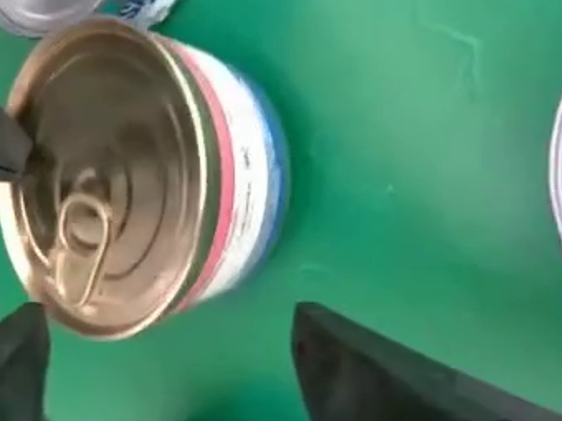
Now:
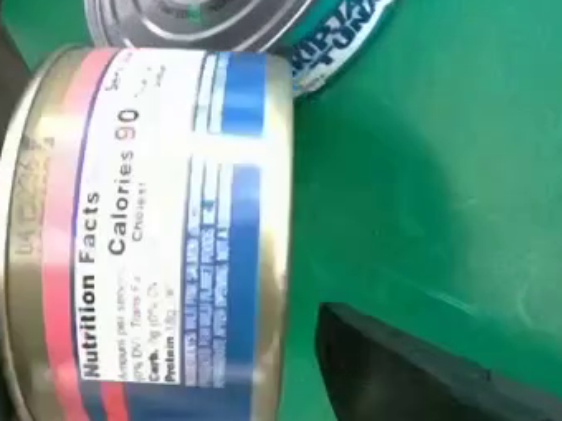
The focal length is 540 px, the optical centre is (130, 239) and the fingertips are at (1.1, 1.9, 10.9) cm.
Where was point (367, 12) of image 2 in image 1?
out of view
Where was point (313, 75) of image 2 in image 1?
[155, 8]
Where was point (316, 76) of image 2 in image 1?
[158, 9]
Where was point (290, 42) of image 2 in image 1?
out of view
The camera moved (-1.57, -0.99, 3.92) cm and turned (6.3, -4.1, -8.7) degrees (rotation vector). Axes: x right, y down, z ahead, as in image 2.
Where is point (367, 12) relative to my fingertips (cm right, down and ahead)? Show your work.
Match in image 1: out of view, so can't triangulate
Estimated depth ~ 12.6 cm
Right of the camera = (x - centre x) * depth / focal length = (367 - 130) * 12.6 / 540 = 5.5 cm
Down from the camera = (y - centre y) * depth / focal length = (12 - 239) * 12.6 / 540 = -5.3 cm
Offset = (right, down, depth) - fingertips = (5.5, -5.3, 12.6) - (1.1, 1.9, 10.9) = (4.4, -7.2, 1.7) cm
Would the fingertips close on that exact spot? no
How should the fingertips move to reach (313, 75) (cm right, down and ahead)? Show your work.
Match in image 1: (155, 8)
Lens distortion: small
Corrected for the turn = (155, 8) rotated by (-6.3, 4.1, 8.7) degrees = (221, 83)
Shift in x = 221 - 313 = -92 px
Pixels from centre = 221 - 130 = 91 px
Depth = (focal length * move right - pixels from centre * move ahead) / shift = (540 * (-1.57) - 91 * 3.92) / (-92) = (-847.8 - 356.72) / (-92) = -1204.52 / (-92) = 13.1 cm
Right of the camera = (x - centre x) * depth / focal length = (313 - 130) * 13.1 / 540 = 4.4 cm
Down from the camera = (y - centre y) * depth / focal length = (75 - 239) * 13.1 / 540 = -4.0 cm
Offset = (right, down, depth) - fingertips = (4.4, -4.0, 13.1) - (1.1, 1.9, 10.9) = (3.3, -5.9, 2.2) cm
Would the fingertips close on that exact spot? no
